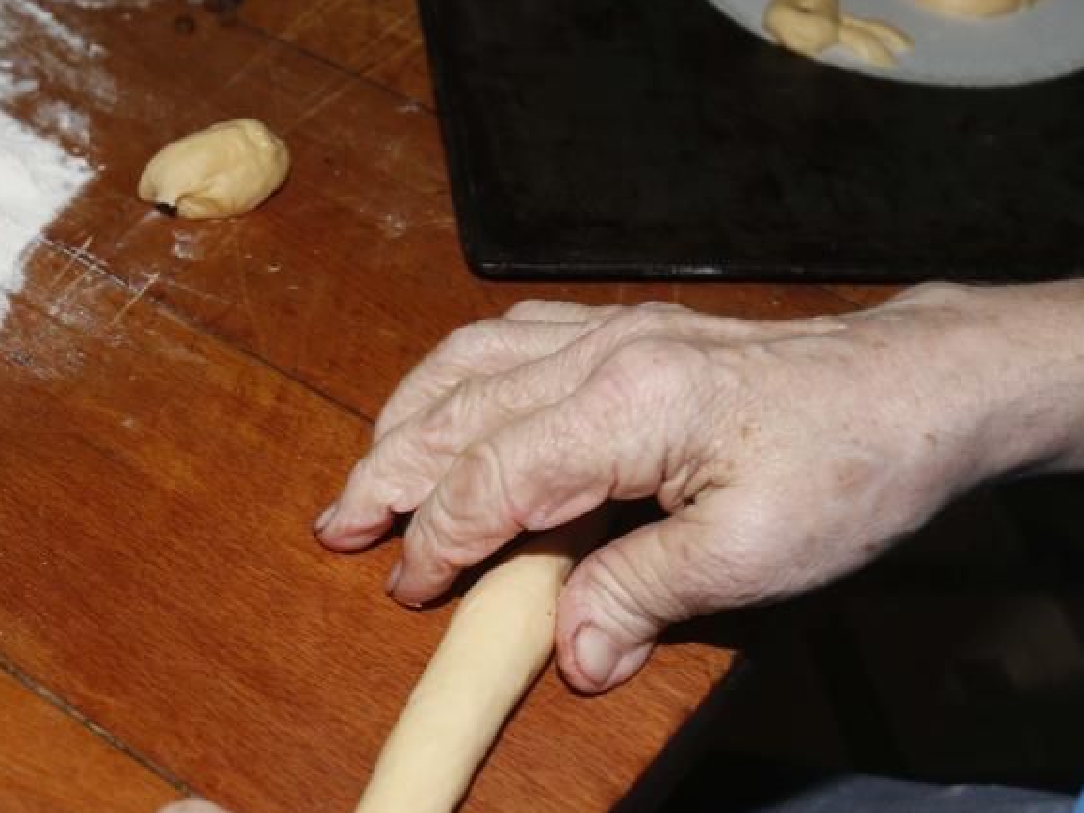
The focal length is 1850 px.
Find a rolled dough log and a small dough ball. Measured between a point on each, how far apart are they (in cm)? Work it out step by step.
Rolled dough log: pixel (455, 717), depth ≈ 42.8 cm
Small dough ball: pixel (216, 170), depth ≈ 54.7 cm
Gap in the image plane ≈ 16.8 cm
Depth gap = 54.7 − 42.8 = 11.9 cm
Straight-line distance = √(gap in the image plane² + depth gap²) = √(16.8² + 11.9²) = 20.6 cm
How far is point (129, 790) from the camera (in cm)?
43.5
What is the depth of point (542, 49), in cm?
63.9
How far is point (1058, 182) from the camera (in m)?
0.621
